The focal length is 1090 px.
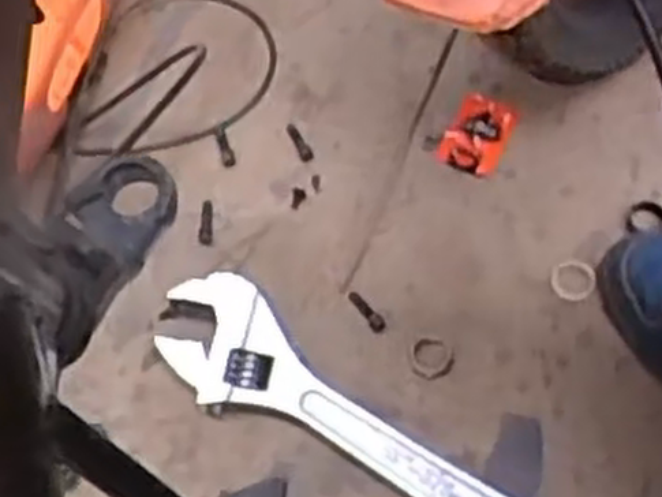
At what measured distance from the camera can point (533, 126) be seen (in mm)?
890

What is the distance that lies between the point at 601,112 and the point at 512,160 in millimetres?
90

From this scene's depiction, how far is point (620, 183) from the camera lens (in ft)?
2.814

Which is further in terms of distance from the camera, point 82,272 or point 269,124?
point 269,124

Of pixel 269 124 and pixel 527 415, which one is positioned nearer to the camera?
pixel 527 415

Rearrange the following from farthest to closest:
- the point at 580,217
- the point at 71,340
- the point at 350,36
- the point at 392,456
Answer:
1. the point at 350,36
2. the point at 580,217
3. the point at 392,456
4. the point at 71,340

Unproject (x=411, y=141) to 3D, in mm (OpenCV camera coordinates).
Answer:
(66, -88, 893)

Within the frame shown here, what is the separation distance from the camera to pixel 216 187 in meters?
0.893

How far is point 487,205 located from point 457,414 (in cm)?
17.1

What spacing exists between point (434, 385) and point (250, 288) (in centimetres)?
15.1

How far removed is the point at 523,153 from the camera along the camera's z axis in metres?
0.877

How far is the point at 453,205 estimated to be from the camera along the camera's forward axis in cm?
85.7

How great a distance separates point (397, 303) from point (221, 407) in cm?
14.9

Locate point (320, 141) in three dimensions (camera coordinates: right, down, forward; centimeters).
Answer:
(-0.9, -8.8, 90.1)

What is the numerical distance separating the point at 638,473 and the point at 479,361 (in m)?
0.137

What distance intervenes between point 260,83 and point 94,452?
0.514 m

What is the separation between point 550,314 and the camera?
0.806 metres

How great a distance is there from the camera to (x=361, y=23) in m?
0.951

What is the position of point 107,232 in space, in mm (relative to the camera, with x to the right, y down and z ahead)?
(-106, -8, 531)

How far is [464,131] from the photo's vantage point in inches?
34.92

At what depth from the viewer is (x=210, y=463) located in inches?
30.70

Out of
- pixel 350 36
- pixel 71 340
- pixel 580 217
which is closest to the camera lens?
pixel 71 340
